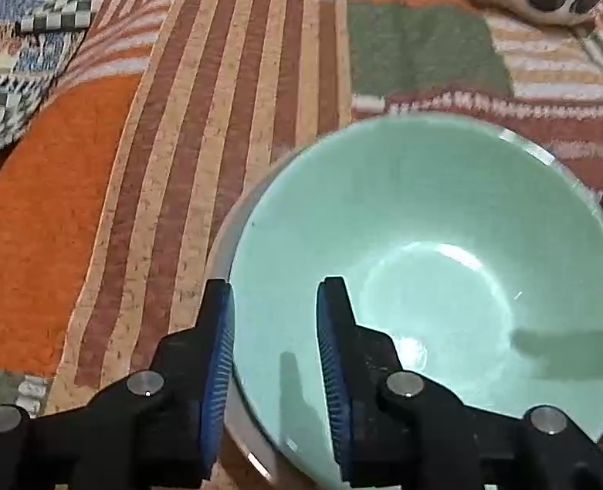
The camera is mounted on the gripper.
[request] How far is pixel [293, 311] located from pixel [327, 473]?
(A) 28 millimeters
(B) 57 millimeters
(C) 7 millimeters
(D) 13 millimeters
[reply] (B) 57 millimeters
[request] Who is nearer to the camera, pixel [327, 473] or pixel [541, 21]?
(A) pixel [541, 21]
(B) pixel [327, 473]
[reply] (B) pixel [327, 473]
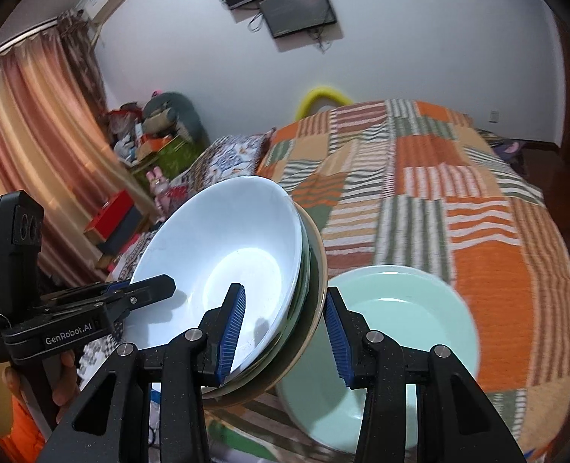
[request] How far is pixel [209, 79] located from pixel [277, 351]?
(A) 206 millimeters
(B) 860 millimeters
(C) 1758 millimeters
(D) 420 millimeters
[reply] (C) 1758 millimeters
[request] Who is nearer to the camera, pixel [367, 378] or pixel [315, 105]?
(A) pixel [367, 378]
(B) pixel [315, 105]
[reply] (A) pixel [367, 378]
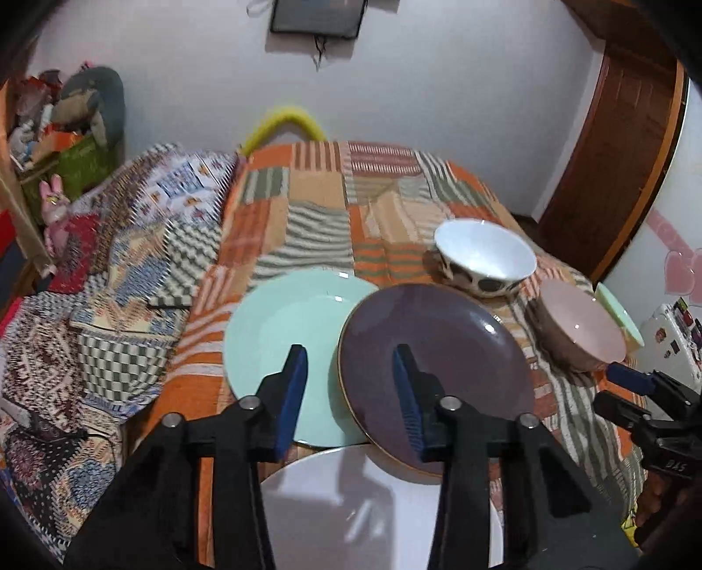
[request] How far is pixel [492, 283] located from pixel [306, 138]?
(A) 1272 millimeters
(B) 2007 millimeters
[reply] (A) 1272 millimeters
[request] Who is nearer to the camera, pixel [537, 105] or pixel [341, 221]?
(A) pixel [537, 105]
(B) pixel [341, 221]
[reply] (B) pixel [341, 221]
